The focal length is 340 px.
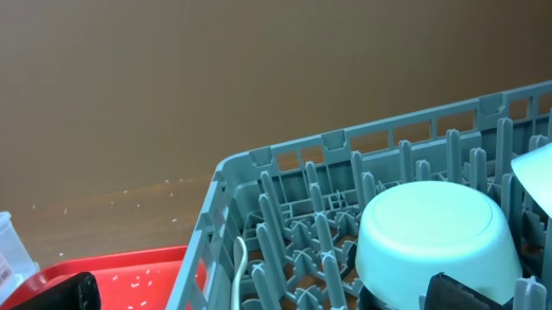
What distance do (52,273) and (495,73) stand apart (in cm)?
70.6

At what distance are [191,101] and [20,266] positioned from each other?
1.139 ft

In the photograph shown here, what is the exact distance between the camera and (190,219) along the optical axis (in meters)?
0.518

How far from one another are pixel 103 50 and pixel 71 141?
7.69 inches

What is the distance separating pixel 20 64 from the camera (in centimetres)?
58.8

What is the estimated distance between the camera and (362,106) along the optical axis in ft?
1.873

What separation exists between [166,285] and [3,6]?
0.537m

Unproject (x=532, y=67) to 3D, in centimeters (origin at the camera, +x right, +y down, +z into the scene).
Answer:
(38.2, -13.1, 52.6)

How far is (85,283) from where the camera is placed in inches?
3.35

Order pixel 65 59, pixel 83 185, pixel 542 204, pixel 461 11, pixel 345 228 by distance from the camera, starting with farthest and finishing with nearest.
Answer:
pixel 83 185 > pixel 65 59 > pixel 461 11 > pixel 345 228 > pixel 542 204

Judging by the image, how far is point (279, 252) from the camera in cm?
36.4

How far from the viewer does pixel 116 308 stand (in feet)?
1.227

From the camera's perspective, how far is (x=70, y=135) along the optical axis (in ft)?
2.092

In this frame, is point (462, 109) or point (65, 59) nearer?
point (462, 109)

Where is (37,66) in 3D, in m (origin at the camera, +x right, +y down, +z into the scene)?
(-0.419, -0.157, 0.587)

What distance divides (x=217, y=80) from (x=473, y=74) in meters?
0.400

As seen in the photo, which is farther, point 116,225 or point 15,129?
point 15,129

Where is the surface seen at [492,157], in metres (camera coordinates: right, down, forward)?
(0.239, 0.003, 0.387)

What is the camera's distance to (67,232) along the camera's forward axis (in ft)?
1.893

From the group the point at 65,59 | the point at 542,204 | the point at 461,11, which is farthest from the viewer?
the point at 65,59

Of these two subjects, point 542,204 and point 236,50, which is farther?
point 236,50

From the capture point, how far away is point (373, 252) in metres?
0.248

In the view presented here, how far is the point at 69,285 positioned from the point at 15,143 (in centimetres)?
74.2
